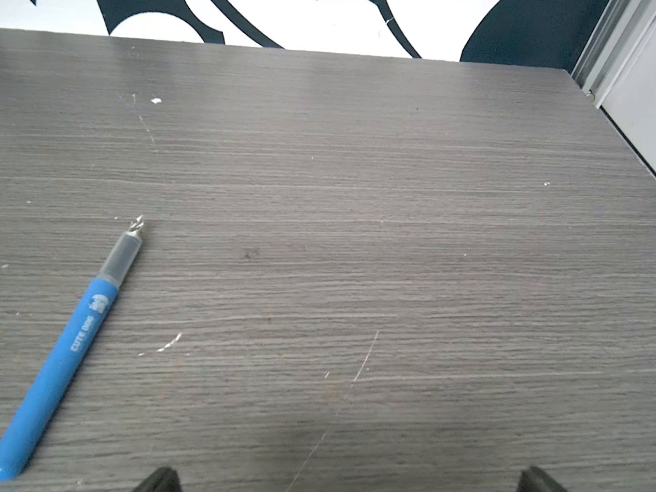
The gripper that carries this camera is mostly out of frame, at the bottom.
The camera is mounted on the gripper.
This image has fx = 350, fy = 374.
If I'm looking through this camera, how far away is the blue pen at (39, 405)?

Roughly 137 mm

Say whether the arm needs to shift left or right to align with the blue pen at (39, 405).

Left

